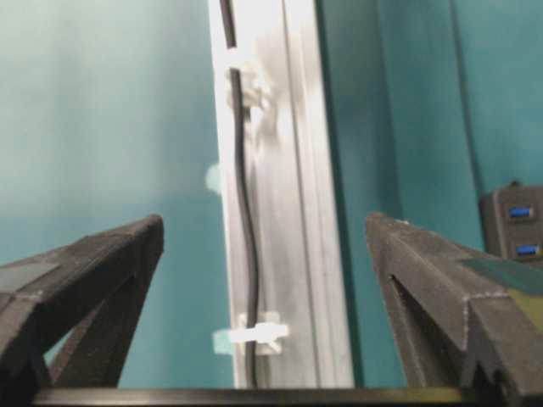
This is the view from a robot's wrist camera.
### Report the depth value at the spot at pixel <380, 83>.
Around 0.333 metres.

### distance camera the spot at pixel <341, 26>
Around 0.339 metres.

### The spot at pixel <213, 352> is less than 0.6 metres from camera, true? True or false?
True.

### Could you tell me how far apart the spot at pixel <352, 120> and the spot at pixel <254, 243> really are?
Around 0.098 metres.

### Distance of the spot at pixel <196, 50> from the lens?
Around 0.336 metres.

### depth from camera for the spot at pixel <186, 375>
Around 0.301 metres.

